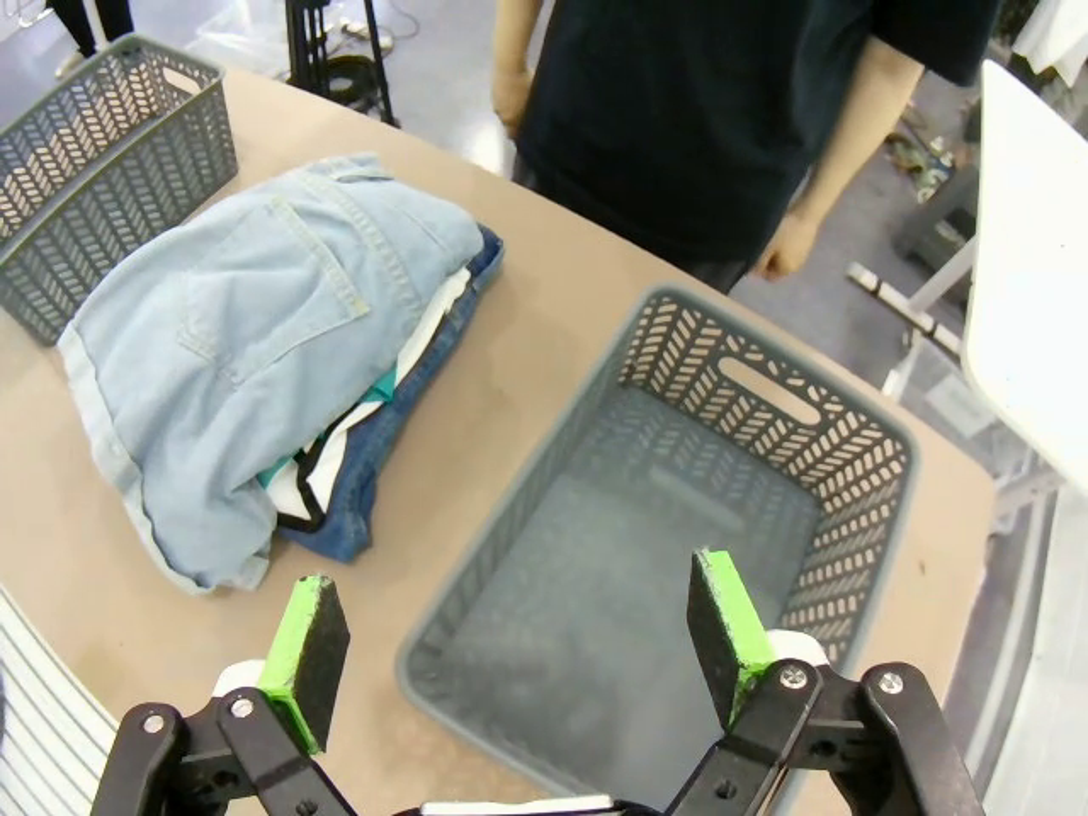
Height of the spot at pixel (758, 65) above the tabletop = 16.9cm
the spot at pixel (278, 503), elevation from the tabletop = 3.9cm
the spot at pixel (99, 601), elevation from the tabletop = 0.0cm
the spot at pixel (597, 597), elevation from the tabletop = 0.0cm
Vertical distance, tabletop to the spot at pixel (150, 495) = 6.9cm
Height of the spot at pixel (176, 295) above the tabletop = 10.1cm
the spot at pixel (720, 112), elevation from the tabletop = 10.6cm
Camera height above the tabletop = 43.2cm
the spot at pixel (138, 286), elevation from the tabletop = 9.8cm
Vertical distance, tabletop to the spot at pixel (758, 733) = 34.2cm
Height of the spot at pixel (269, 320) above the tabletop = 9.7cm
